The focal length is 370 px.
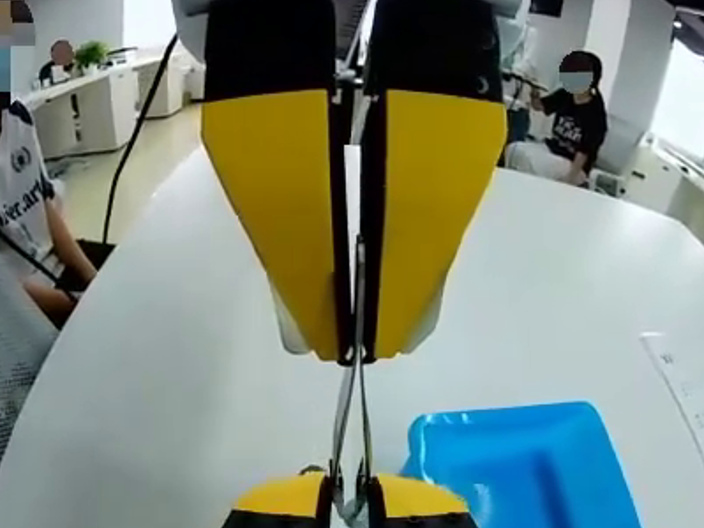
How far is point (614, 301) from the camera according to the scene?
1.195ft

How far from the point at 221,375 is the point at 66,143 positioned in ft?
12.477

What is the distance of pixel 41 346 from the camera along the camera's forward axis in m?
0.220

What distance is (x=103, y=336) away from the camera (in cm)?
24.4

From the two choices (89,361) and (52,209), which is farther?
(52,209)

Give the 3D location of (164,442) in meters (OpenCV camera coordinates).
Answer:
(-0.115, 0.105, 0.187)

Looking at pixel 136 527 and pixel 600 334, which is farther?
pixel 600 334

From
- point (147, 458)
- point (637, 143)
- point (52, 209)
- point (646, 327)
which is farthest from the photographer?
point (637, 143)

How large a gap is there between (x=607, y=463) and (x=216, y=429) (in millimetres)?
235

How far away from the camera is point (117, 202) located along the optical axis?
1.926 m

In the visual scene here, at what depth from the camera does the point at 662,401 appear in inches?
9.62

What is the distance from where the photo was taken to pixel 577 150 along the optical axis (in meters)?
1.707

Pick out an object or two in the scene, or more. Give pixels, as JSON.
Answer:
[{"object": "thin metal tweezers", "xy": [352, 405]}]

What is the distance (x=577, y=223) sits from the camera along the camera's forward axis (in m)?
0.527

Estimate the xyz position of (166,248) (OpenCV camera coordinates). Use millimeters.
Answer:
(-188, -20, 348)

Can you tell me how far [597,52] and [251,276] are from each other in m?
4.404

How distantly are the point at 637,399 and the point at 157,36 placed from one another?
4894 millimetres

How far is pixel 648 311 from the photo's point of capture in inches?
14.11
